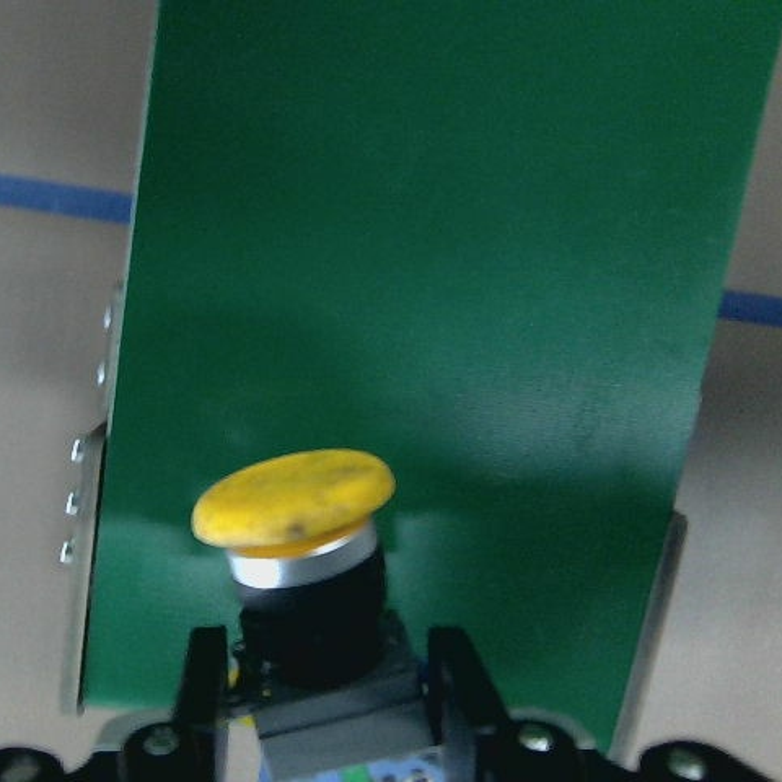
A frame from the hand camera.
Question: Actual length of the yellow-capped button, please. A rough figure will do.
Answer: About 4 cm.

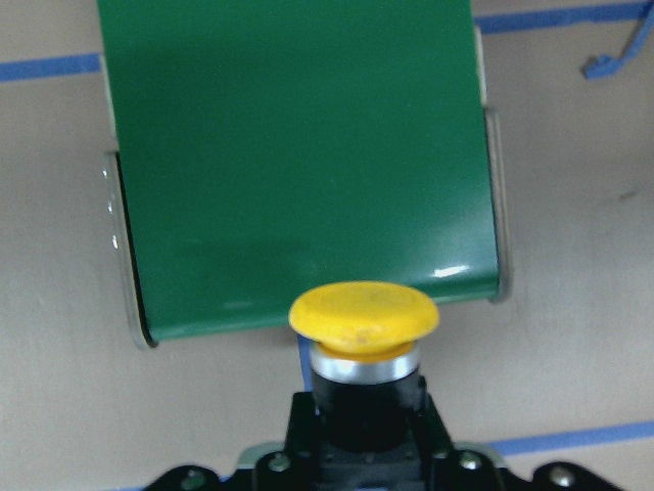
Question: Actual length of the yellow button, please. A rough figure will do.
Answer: About 4 cm.

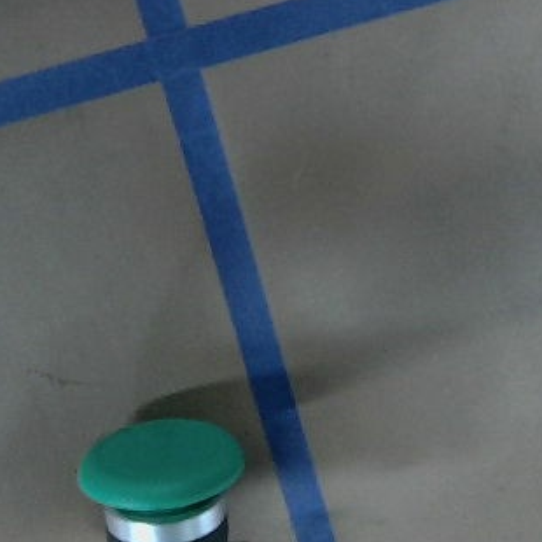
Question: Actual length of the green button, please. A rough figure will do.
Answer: About 4 cm.

